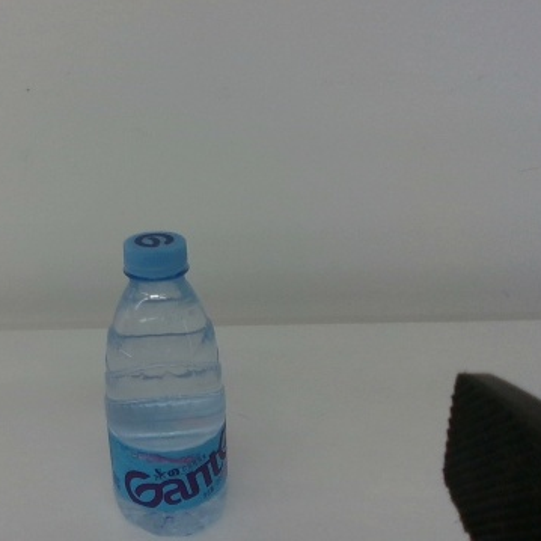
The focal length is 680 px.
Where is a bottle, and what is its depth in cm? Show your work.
Pixel: (165, 388)
Edges: (106, 385), (221, 381)
Size in pixels = sqrt((221 - 106)^2 + (385 - 381)^2) = 115 px
Physical size ≈ 5.8 cm
Distance from the camera = focal length * physical size / size in pixels = 680 * 5.8 / 115 = 34.3 cm
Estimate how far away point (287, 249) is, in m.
0.64
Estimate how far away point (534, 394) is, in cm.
49.6
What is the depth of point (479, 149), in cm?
59.8
